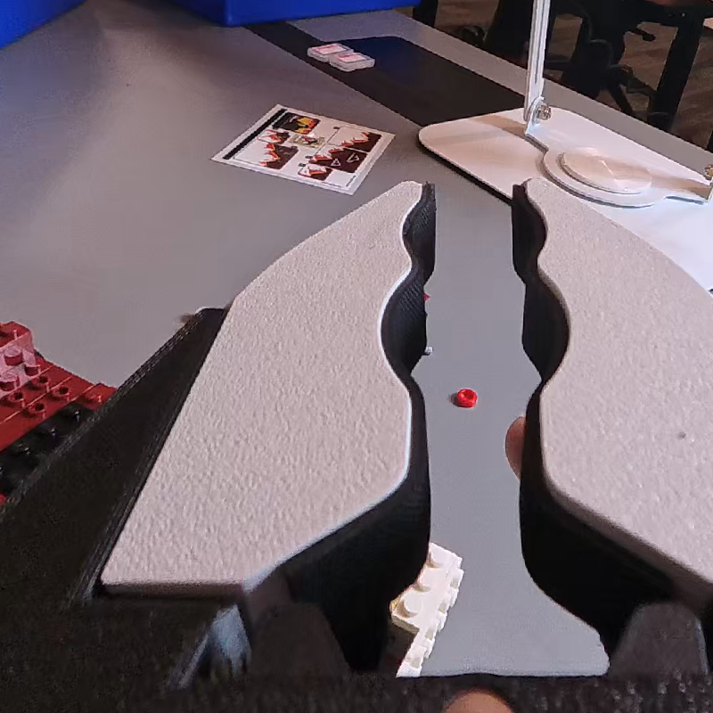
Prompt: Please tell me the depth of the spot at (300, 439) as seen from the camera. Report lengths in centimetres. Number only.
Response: 8

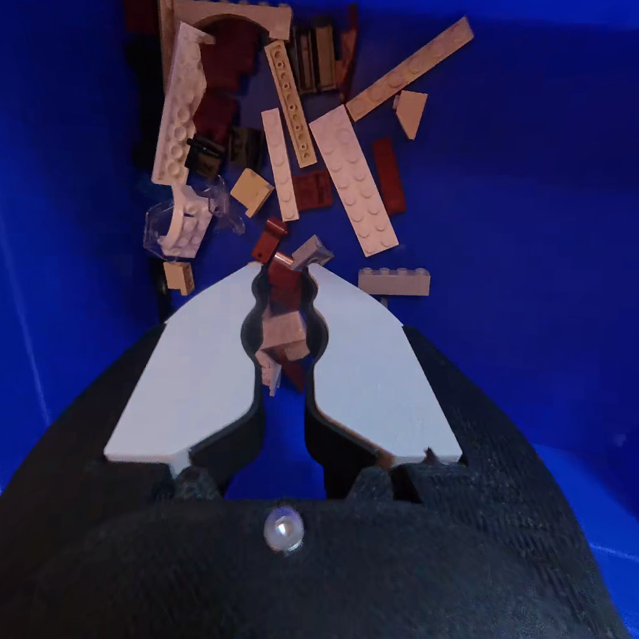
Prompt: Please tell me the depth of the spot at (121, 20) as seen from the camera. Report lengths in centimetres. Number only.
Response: 12

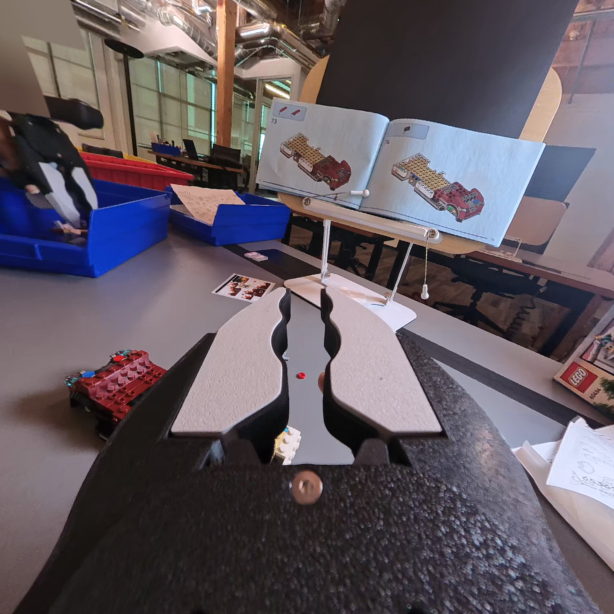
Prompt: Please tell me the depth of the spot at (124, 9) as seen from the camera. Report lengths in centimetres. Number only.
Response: 431

